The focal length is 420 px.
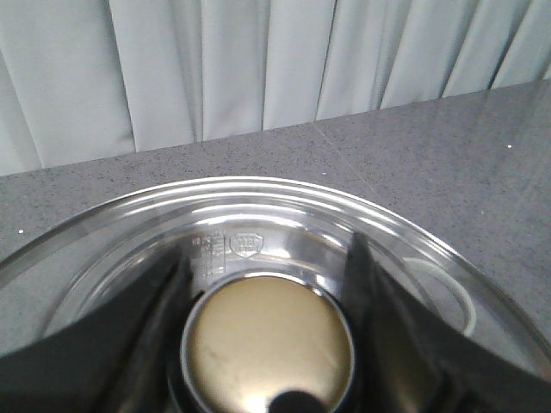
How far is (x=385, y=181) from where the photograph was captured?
57.8 centimetres

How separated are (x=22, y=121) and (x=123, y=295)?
492 mm

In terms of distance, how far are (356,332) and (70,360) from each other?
0.07 metres

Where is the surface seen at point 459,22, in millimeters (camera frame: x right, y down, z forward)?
(291, -262, 678)

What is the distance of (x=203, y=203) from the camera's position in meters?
0.18

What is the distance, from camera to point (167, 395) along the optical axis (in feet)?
0.30

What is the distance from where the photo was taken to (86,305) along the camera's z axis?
0.15 metres

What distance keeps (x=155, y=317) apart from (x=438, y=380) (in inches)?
2.17

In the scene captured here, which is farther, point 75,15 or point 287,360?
point 75,15

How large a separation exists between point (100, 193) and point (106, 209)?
37.1cm

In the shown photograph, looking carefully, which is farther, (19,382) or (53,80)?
(53,80)

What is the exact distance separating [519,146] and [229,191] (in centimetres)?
63.2

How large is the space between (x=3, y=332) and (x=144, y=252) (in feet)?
0.18

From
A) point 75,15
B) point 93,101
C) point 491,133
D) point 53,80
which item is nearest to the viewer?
point 75,15

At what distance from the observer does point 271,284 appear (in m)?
0.10

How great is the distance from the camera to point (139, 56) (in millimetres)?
493

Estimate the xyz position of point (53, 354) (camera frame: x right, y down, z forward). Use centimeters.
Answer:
(-3.6, 2.7, 6.8)

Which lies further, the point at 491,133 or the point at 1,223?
the point at 491,133

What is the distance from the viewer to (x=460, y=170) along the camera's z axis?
1.998ft

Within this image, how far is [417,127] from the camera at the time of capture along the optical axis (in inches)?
27.22

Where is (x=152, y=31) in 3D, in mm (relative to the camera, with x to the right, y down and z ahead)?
(-140, -177, 482)

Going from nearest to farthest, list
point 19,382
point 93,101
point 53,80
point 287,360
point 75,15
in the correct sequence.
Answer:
point 19,382
point 287,360
point 75,15
point 53,80
point 93,101

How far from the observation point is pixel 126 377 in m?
0.07
